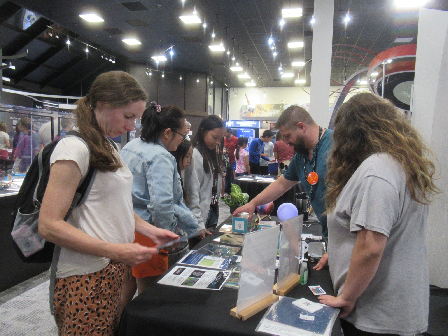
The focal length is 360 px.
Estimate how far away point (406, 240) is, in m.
1.288
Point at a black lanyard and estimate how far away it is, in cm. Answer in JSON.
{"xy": [314, 165], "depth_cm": 208.8}
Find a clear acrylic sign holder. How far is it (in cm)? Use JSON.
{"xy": [257, 273], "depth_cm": 132.2}
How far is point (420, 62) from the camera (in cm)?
257.3
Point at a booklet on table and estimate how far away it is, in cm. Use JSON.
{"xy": [195, 277], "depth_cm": 158.4}
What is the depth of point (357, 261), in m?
1.266
